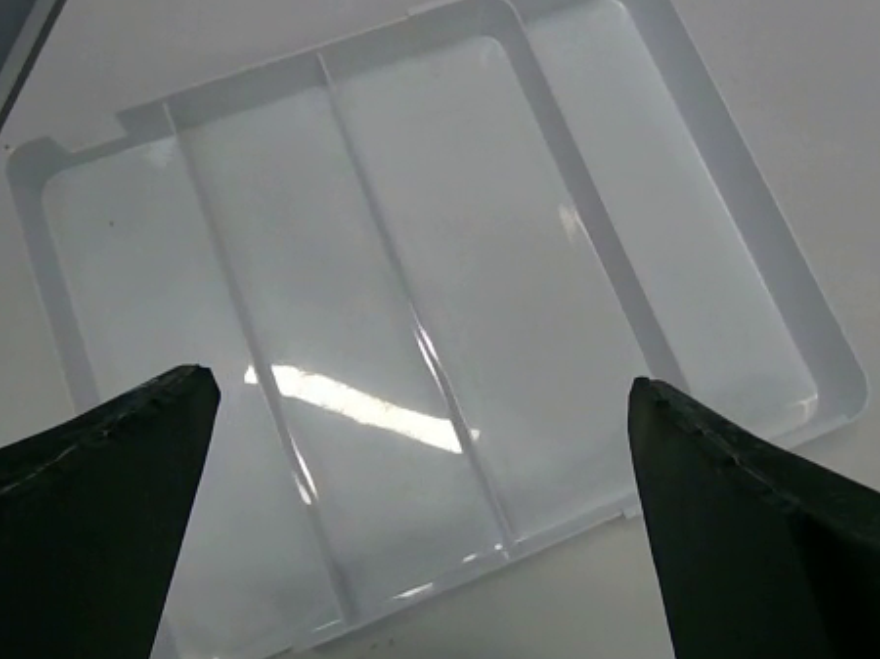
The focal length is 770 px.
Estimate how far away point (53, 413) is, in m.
0.368
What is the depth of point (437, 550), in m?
0.364
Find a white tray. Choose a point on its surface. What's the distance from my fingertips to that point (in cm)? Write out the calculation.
Where the fingertips would meet: at (416, 390), depth ≈ 14.9 cm
White tray: at (429, 229), depth ≈ 40.0 cm
Forward = object depth − fingertip depth = 40.0 − 14.9 = 25.1 cm
Right of the fingertips ≈ -0.4 cm
Down from the fingertips ≈ -5.5 cm
Straight-line distance = √(forward² + right² + down²) = √(25.1² + (-0.4)² + (-5.5)²) = 25.7 cm
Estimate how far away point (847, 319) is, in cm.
40.7
